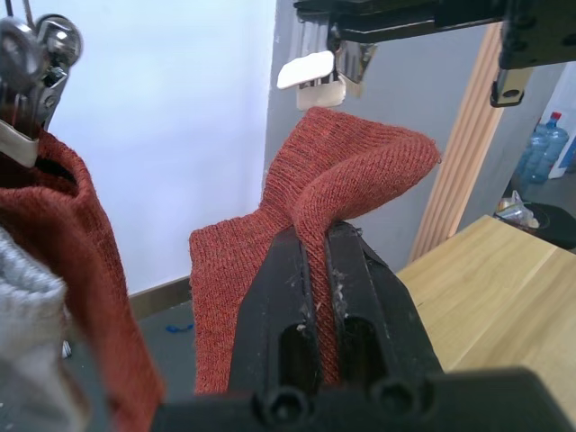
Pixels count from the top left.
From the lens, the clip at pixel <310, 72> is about 5.6 in away.
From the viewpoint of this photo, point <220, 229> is 5.0 in away.
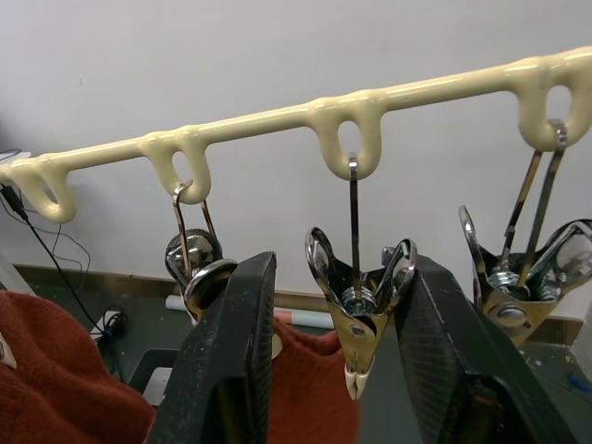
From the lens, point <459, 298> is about 2.9 in away.
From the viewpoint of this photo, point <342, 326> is 3.8 in away.
